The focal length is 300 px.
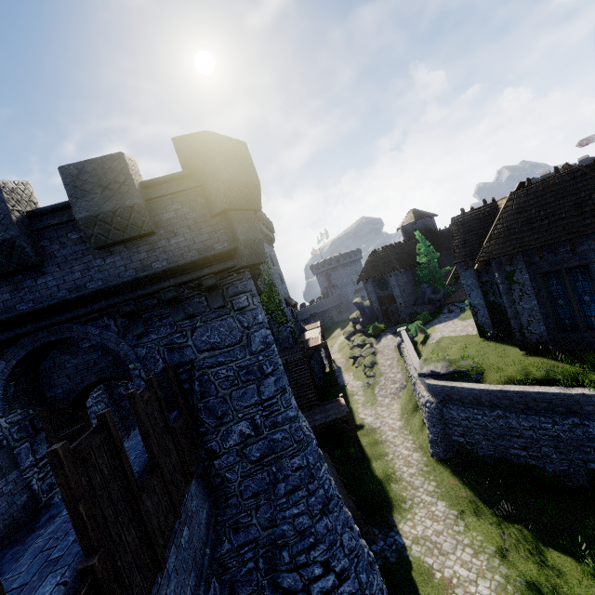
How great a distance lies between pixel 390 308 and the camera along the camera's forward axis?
143 ft

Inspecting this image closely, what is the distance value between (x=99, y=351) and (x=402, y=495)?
17.0 m

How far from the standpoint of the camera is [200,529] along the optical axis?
616cm

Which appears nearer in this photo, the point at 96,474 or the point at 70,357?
the point at 96,474

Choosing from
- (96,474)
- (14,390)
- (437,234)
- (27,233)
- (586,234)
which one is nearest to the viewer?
(96,474)

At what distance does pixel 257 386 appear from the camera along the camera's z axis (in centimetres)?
787

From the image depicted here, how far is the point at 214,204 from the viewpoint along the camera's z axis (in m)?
7.15

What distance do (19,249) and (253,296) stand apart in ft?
16.7

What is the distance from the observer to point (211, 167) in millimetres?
6949

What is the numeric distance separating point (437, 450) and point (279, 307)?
22.0 m

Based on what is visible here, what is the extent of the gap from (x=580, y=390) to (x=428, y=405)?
23.3ft

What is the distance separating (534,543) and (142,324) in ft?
55.5

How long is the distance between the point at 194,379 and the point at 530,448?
50.9 ft

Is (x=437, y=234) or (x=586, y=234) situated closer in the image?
(x=586, y=234)

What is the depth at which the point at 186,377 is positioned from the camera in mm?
7582

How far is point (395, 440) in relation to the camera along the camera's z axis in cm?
2125

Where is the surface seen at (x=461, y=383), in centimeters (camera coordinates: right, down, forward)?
(913, 478, 1655)

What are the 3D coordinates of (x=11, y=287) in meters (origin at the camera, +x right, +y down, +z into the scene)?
(-6.31, -0.22, 6.57)

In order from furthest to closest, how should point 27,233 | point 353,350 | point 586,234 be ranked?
point 353,350 → point 586,234 → point 27,233

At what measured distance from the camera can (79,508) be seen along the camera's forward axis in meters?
2.88

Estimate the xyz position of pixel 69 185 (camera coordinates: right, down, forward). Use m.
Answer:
(-4.88, -2.39, 6.36)

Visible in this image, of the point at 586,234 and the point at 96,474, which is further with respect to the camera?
the point at 586,234

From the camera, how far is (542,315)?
16391 millimetres
